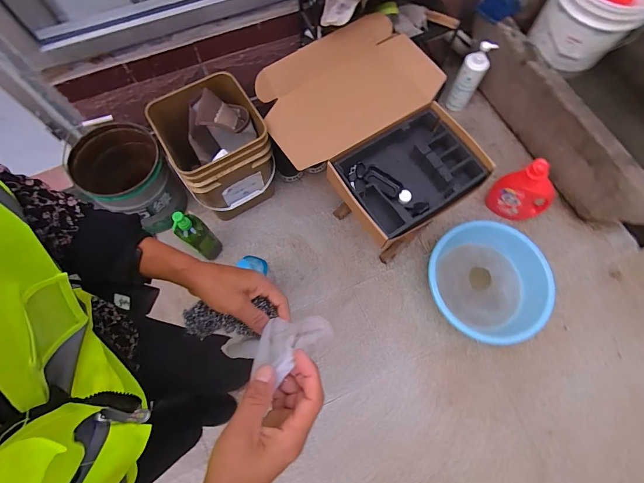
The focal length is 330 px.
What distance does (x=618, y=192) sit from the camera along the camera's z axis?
97.2cm

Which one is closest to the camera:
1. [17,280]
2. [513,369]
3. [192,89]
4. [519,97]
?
[17,280]

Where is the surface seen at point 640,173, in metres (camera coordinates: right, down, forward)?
(0.900, -0.191, 0.938)

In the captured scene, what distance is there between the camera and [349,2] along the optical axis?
0.841m

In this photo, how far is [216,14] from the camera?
2.966 ft

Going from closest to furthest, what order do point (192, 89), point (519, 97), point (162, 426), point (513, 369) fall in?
point (162, 426), point (192, 89), point (513, 369), point (519, 97)

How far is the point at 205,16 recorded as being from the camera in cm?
89.4

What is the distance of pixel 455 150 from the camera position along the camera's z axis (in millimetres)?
891

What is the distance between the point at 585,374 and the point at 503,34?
3.731 ft

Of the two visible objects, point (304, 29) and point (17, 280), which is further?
point (304, 29)

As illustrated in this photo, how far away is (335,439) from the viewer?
96.9 centimetres

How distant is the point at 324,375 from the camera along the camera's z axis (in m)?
1.036

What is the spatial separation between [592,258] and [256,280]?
1310mm

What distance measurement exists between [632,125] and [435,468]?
4.676 ft

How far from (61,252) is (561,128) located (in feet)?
4.288

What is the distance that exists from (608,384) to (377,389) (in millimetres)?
731

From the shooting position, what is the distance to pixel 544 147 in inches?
45.34

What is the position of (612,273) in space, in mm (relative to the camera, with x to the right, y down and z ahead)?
(1004, 112, 1150)

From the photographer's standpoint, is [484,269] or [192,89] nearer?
[192,89]

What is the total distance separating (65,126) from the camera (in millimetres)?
1014

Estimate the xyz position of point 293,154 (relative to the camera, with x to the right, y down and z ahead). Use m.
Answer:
(-0.079, -0.236, 0.904)

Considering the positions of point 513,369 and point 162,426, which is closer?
point 162,426

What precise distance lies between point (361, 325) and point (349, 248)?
0.263 meters
